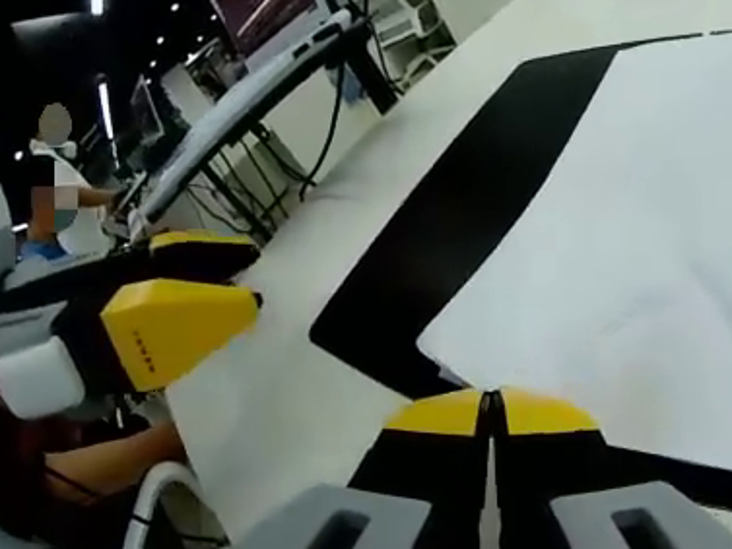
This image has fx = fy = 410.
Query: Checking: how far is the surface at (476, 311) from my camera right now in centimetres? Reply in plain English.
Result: Approximately 17.6 cm.
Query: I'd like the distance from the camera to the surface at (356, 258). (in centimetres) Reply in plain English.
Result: I'd estimate 28.0 cm.
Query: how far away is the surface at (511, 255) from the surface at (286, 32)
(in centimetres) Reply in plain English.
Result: approx 37.3 cm
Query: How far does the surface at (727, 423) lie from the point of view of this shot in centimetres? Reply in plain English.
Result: 7.6 cm from the camera.
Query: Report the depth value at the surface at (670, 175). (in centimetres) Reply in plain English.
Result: It's about 14.3 cm away.
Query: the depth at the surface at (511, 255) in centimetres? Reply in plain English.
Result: 18.5 cm, roughly.
